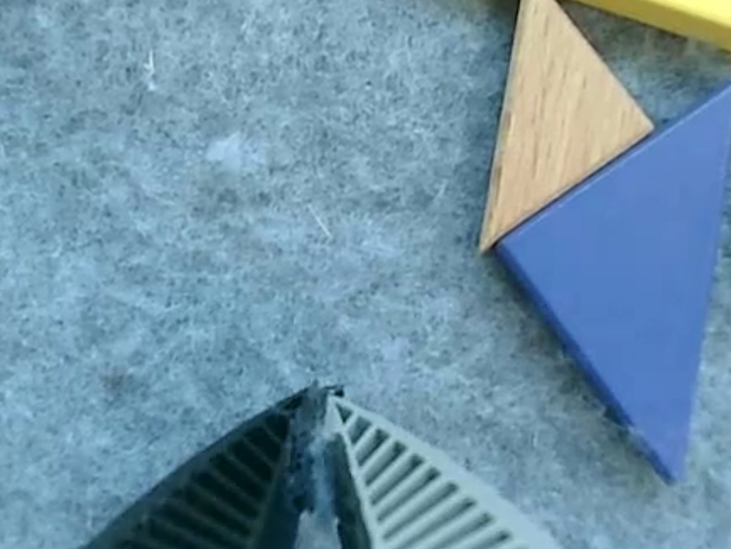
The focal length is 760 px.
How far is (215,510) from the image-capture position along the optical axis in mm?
98

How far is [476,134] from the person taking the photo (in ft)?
0.442

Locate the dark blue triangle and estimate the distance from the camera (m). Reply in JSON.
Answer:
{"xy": [628, 267], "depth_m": 0.122}

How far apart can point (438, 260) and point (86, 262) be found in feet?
0.209

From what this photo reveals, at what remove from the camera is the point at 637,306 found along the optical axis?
121 millimetres

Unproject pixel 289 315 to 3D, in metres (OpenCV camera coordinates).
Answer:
(-0.013, 0.007, 0.135)

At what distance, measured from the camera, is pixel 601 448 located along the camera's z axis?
128 millimetres

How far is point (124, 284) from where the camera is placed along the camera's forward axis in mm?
138

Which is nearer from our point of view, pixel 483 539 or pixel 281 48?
pixel 483 539

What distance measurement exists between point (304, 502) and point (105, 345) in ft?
0.155

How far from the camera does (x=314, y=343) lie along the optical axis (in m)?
0.134

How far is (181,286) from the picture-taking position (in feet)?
0.449

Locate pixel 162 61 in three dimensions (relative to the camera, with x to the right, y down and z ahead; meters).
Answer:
(-0.037, -0.039, 0.141)

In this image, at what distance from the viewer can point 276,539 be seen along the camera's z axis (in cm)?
10.5

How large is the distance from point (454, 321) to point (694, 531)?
0.170 feet

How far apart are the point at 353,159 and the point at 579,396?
0.186 ft

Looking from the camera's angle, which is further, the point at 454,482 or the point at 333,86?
the point at 333,86

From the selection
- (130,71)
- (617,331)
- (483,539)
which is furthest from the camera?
(130,71)
